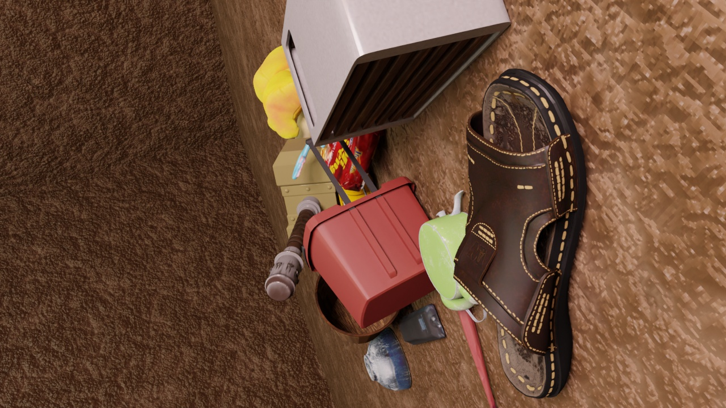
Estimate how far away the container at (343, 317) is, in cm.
85.4
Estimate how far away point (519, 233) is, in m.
0.34
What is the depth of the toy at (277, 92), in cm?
94.3
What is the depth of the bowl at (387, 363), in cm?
94.3
